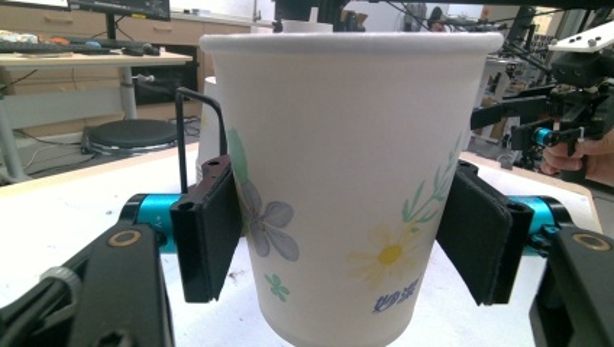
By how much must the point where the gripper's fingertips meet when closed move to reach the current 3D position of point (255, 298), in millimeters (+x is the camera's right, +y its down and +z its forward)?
(-48, 86, 121)

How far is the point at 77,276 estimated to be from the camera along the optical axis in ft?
0.210

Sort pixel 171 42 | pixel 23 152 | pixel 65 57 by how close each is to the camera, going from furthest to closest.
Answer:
1. pixel 171 42
2. pixel 23 152
3. pixel 65 57

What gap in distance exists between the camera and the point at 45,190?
1.104 ft

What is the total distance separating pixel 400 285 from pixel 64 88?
2238 millimetres

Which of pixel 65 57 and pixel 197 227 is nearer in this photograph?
pixel 197 227

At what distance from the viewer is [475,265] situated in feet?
0.263

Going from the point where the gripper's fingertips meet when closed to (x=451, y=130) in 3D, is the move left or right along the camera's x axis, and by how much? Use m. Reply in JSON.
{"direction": "right", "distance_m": 0.021}

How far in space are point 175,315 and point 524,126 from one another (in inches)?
14.15

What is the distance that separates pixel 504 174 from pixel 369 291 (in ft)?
1.863

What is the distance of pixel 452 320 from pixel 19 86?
2.177 meters

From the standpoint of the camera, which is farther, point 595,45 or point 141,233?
point 595,45

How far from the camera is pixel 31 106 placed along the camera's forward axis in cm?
144.4

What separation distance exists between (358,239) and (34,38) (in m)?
1.785

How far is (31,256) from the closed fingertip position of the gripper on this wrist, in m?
0.271

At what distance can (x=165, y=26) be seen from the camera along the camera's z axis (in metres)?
2.347

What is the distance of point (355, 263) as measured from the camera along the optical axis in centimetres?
7.5

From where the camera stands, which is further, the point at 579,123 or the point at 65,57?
the point at 65,57

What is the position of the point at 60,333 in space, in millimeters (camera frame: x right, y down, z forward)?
(-46, 29, 57)

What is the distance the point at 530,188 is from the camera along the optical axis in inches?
19.48

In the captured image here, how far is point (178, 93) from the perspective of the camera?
269 mm

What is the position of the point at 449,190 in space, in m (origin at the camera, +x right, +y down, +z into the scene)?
(0.038, 0.004, 0.083)

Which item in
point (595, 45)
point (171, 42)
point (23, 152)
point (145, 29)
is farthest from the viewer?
point (171, 42)

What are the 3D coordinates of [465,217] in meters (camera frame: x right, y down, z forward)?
(0.042, 0.012, 0.084)

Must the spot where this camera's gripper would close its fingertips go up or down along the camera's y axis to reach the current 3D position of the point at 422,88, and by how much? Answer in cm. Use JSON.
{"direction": "up", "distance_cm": 2.3}

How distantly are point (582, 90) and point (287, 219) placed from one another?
395 mm

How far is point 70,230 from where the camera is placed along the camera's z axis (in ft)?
0.923
